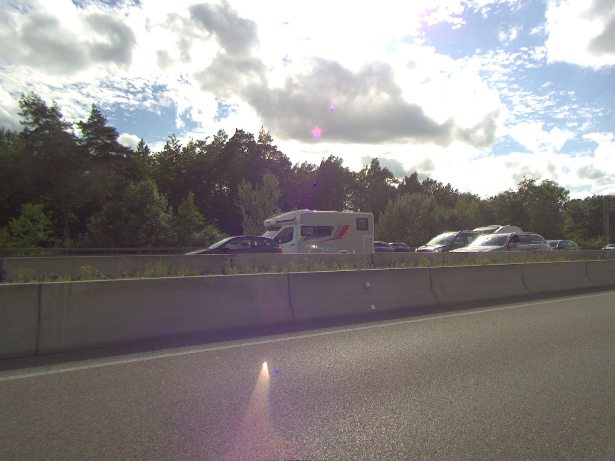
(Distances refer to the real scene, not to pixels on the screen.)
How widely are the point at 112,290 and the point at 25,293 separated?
0.95 metres

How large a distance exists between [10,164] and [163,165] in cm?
1732

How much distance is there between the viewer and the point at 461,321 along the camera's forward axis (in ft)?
21.6

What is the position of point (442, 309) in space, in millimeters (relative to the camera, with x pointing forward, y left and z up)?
(7565, -2683, -1500)

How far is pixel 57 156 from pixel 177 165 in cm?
1537

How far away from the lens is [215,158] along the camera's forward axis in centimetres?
5286

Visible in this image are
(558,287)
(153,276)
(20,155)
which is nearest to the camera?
(153,276)

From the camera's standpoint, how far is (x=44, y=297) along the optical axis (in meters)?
4.62

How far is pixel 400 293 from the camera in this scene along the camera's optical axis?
7.70 m

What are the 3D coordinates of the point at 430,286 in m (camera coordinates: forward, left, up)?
(8.24, -2.66, -1.17)

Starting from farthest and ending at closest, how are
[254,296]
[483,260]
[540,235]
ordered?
[540,235] > [483,260] > [254,296]

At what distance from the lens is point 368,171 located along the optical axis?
76.7 m

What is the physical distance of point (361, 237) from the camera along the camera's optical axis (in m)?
20.3

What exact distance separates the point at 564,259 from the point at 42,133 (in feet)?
158

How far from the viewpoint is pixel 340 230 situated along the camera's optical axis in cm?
1954

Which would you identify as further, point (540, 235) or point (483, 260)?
point (540, 235)

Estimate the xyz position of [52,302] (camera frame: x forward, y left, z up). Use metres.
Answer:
(4.67, 3.19, -0.86)

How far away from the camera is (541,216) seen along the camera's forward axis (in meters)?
65.6

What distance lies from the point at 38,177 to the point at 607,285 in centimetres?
5208

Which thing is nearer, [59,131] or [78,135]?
[59,131]

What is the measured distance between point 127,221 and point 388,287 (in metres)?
31.4

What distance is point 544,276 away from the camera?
35.3 feet

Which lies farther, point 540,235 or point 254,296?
point 540,235
